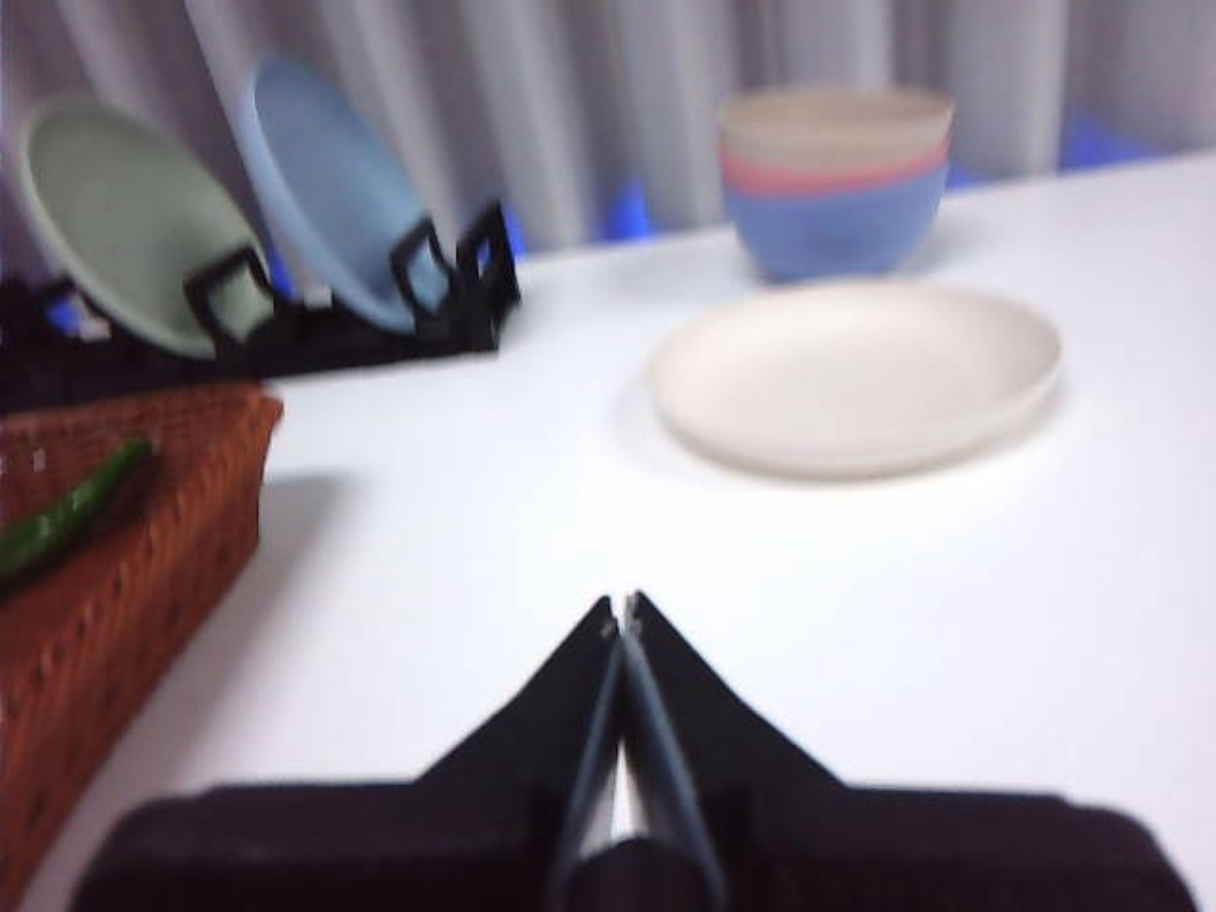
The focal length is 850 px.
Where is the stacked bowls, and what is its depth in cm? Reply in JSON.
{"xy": [835, 181], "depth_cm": 51.5}
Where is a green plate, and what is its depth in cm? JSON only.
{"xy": [116, 225], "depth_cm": 59.2}
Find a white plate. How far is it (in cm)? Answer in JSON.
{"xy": [855, 371], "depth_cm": 46.4}
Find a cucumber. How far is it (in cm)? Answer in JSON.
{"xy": [73, 508], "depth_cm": 39.0}
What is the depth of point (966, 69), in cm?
72.0
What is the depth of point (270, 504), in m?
0.449
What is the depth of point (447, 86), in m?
0.737
